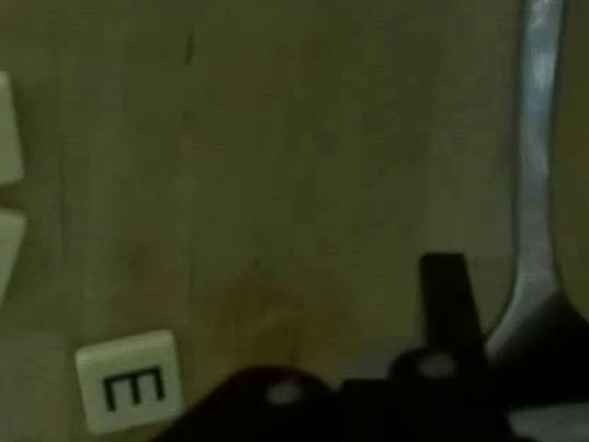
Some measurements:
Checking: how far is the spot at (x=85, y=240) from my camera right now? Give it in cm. Approximately 18.8 cm.
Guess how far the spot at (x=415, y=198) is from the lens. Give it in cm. It's 20.7 cm away.
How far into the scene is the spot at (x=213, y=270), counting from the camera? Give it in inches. Maybe 7.9 in.
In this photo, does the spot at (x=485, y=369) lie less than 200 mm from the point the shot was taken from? yep
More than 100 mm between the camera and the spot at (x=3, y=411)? yep
